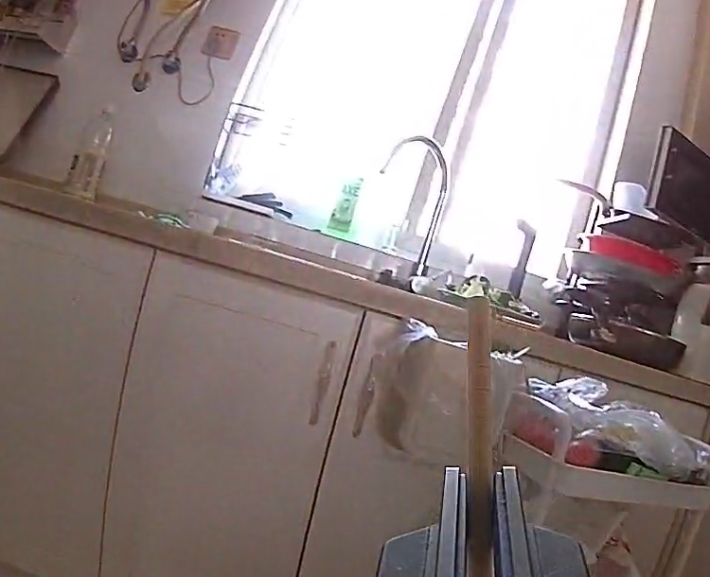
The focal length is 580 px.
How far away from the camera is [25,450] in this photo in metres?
0.921

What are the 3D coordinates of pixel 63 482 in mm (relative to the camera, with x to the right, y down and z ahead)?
(-547, 332, 928)

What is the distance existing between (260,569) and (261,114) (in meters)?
1.154

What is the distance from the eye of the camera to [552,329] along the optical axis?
1.203m

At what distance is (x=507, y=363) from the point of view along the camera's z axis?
2.732ft

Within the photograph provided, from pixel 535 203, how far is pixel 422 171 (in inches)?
13.89

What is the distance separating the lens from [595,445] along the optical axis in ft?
2.494

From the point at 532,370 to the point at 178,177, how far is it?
1.018 metres

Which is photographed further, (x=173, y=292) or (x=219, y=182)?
(x=219, y=182)

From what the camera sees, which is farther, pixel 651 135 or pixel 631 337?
pixel 651 135

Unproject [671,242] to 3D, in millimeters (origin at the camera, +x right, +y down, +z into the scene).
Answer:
(807, -132, 1342)

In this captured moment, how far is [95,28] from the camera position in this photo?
142.6cm

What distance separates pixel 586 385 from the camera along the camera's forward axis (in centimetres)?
78.8

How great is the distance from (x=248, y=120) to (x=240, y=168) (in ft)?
0.446

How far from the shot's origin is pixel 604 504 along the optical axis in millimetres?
745

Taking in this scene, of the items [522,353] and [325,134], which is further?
[325,134]

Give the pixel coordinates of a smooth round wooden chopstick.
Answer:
(480, 406)

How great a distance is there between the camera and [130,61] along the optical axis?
1.443m
